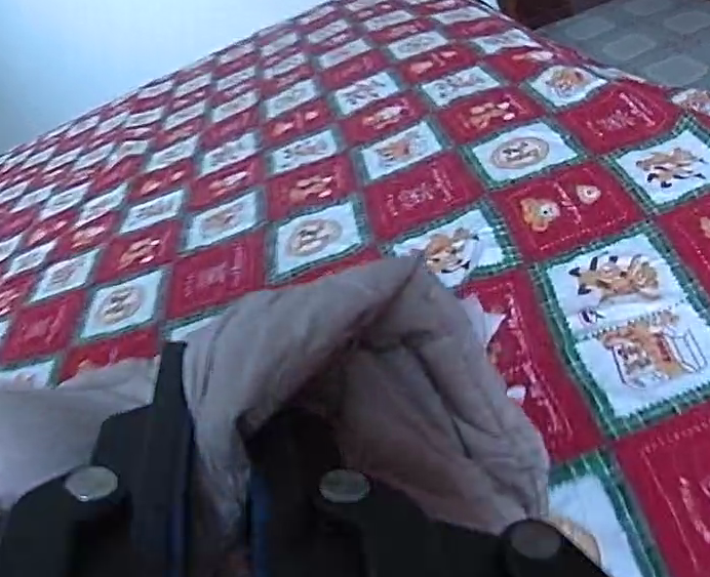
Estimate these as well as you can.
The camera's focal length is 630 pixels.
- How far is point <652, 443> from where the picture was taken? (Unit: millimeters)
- Somewhere near 269 millimeters.
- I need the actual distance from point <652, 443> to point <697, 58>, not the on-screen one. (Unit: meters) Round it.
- Around 1.95 meters.
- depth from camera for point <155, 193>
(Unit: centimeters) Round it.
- Its depth is about 76 centimeters.
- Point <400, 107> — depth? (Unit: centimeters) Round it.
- Roughly 67 centimeters from the viewpoint.
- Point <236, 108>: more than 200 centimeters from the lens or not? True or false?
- False.
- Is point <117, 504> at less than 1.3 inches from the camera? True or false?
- False.
